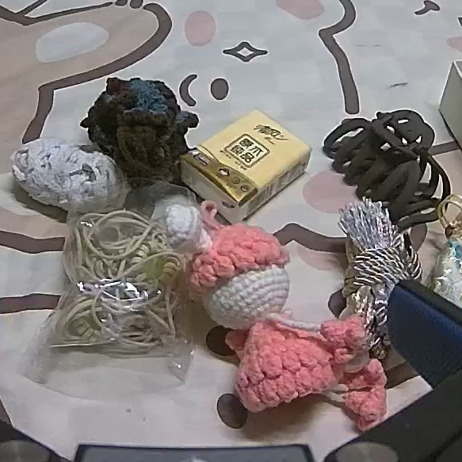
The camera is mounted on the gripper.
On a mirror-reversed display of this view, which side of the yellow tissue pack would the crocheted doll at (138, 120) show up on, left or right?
right
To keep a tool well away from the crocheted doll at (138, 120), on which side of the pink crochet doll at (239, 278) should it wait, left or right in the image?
right
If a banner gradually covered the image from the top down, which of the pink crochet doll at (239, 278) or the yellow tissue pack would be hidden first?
the yellow tissue pack
